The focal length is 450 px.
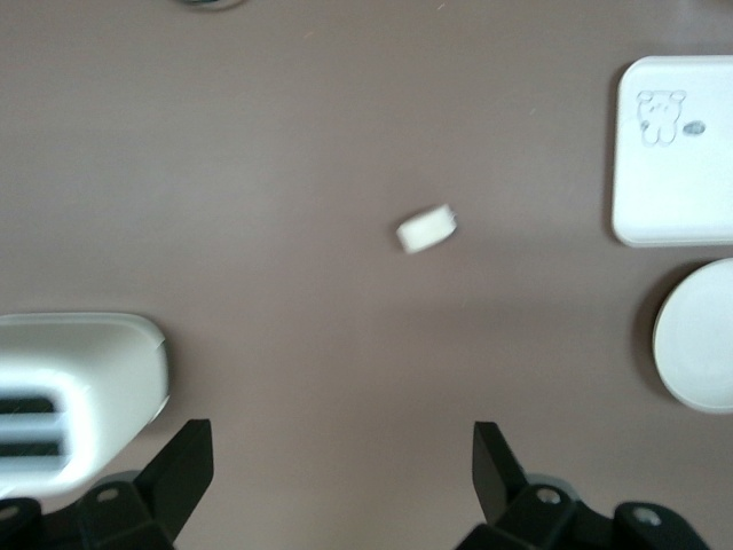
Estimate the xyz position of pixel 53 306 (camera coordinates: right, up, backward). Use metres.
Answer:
(-0.375, -0.031, -0.521)

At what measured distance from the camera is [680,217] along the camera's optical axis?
21.70 inches

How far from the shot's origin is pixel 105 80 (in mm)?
494

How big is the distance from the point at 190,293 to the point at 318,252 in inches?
6.34

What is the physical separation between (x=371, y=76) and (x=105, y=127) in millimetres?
309

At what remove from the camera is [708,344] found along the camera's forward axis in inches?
22.58

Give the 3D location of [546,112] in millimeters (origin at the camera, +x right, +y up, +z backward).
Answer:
(212, 200, -529)

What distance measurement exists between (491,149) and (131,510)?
519mm

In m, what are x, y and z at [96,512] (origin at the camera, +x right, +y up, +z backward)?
(-0.061, -0.052, -0.098)

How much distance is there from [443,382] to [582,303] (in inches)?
7.98

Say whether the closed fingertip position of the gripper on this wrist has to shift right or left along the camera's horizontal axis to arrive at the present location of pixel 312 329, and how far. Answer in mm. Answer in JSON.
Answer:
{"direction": "left", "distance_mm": 61}

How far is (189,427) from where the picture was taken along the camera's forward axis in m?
0.14

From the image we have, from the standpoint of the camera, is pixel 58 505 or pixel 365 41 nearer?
pixel 365 41

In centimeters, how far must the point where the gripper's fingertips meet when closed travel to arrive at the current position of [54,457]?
37.1

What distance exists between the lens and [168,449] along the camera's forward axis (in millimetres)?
127

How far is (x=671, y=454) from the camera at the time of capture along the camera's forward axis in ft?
1.95

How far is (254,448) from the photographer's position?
1.829 feet

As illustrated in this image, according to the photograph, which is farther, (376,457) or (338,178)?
(376,457)

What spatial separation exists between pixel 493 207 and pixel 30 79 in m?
0.55

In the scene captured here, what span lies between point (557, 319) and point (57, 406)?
21.52 inches

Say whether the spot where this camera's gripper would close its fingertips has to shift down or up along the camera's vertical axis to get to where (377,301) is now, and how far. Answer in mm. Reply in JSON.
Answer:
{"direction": "up", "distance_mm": 35}

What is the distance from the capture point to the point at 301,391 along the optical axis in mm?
552

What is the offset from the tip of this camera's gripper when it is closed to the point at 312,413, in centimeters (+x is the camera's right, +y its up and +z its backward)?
(-6.2, -10.5, -39.2)

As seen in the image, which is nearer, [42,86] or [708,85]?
[42,86]

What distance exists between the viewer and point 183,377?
1.775 feet
